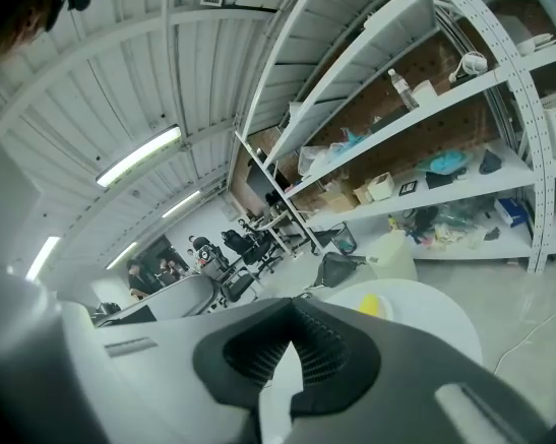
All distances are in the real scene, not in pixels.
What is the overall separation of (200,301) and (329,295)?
1478mm

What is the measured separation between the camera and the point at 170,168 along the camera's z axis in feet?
8.774

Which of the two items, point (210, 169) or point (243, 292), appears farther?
point (210, 169)

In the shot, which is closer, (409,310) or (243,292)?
(409,310)

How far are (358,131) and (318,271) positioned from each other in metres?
1.474

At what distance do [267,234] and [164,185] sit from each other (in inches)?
102.23

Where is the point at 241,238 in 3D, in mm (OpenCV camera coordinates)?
(-732, 323, 3035)

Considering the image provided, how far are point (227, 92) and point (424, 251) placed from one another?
305.0 centimetres

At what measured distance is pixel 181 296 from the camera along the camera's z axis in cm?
10.1

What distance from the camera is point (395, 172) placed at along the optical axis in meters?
1.139

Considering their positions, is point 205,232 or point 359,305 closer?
point 359,305

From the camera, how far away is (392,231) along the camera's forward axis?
2.896 ft

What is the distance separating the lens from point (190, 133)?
2270mm

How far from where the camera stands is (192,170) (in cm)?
326.1

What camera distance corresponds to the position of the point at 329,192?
1173 millimetres

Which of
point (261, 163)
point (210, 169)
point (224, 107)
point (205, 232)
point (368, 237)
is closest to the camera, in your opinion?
point (368, 237)

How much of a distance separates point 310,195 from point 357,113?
1387 mm

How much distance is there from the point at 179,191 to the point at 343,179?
419.0cm

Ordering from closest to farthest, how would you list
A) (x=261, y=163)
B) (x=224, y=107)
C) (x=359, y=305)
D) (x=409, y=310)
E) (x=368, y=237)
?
(x=409, y=310) < (x=359, y=305) < (x=368, y=237) < (x=261, y=163) < (x=224, y=107)

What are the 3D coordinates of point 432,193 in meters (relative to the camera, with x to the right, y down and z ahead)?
(0.794, -0.153, 0.565)

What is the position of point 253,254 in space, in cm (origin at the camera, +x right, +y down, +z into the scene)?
(-44.5, 58.6, 274.0)

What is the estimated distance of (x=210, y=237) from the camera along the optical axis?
482.1cm

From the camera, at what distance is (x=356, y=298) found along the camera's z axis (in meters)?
0.393
